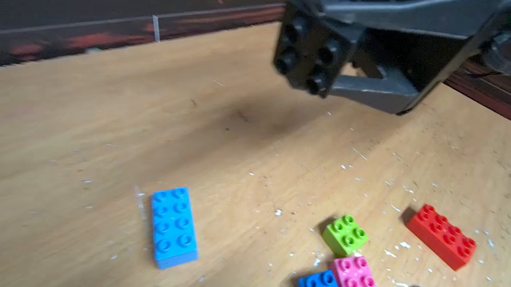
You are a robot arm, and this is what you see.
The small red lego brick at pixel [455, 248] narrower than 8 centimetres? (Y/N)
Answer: Y
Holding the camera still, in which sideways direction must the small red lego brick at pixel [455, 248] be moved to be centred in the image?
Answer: left
